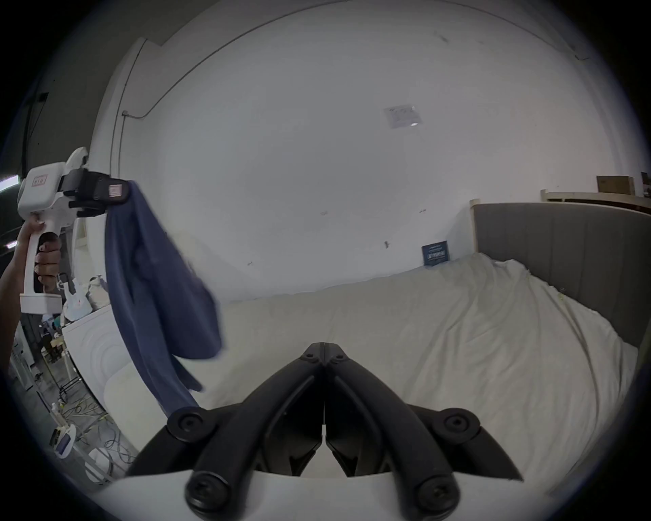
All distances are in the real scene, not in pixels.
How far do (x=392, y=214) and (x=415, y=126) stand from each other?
615 mm

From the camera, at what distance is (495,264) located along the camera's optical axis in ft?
2.170

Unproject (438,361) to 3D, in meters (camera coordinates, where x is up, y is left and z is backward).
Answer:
(-0.244, -0.275, -0.376)

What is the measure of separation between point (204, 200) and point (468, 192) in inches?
77.34

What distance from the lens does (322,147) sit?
1.091 metres

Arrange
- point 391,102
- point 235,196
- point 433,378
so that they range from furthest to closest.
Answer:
point 235,196
point 391,102
point 433,378

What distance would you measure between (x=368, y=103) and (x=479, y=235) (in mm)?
1071

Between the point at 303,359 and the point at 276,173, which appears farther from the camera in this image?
the point at 276,173

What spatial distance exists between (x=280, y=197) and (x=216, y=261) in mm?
777

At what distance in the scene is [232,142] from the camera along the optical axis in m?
1.190

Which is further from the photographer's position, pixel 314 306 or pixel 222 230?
pixel 222 230

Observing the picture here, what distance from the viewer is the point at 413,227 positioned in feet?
3.599

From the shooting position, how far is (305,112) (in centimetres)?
104.9

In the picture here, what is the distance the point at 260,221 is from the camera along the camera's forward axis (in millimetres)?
1286

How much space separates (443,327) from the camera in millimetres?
481

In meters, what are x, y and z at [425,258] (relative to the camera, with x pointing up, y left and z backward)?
(0.016, -0.632, -1.118)

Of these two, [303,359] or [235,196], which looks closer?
[303,359]

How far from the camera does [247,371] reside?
1.713ft

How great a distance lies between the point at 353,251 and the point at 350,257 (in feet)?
0.148

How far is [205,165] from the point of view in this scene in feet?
4.190

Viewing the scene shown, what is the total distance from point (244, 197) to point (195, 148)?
30.78 inches

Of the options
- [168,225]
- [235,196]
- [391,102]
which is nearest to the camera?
[391,102]

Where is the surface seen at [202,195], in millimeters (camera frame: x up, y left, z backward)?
(543, 1027, -1342)
